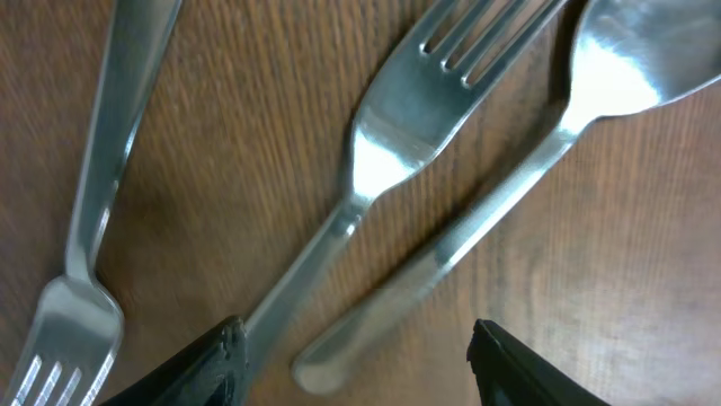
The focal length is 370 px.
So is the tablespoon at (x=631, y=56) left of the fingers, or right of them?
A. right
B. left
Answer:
A
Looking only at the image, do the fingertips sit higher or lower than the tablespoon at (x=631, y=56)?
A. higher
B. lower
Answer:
B
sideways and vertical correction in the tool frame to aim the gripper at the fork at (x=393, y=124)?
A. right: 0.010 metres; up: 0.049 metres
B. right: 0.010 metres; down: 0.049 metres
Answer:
A
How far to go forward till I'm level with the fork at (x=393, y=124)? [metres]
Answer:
0.027 metres
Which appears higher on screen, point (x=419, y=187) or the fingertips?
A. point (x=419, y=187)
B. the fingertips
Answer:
A
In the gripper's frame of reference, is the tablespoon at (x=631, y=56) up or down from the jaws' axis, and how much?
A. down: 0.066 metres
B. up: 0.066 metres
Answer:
B
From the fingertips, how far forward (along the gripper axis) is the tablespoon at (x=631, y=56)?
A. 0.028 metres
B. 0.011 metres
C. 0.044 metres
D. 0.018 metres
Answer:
A
